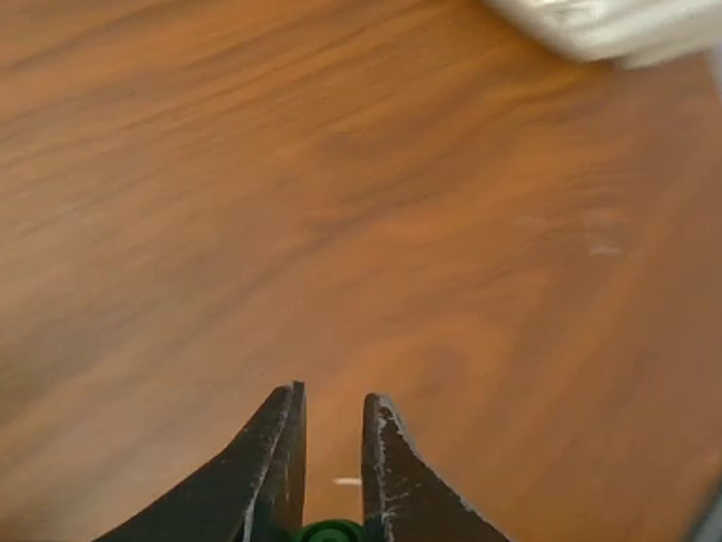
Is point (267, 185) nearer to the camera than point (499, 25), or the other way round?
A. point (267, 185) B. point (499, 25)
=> A. point (267, 185)
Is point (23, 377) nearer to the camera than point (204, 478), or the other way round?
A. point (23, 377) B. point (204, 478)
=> B. point (204, 478)
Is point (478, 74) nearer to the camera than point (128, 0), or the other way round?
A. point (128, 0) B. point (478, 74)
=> A. point (128, 0)
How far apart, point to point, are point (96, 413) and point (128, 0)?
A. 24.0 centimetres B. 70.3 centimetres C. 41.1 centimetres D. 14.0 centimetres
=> D. 14.0 centimetres
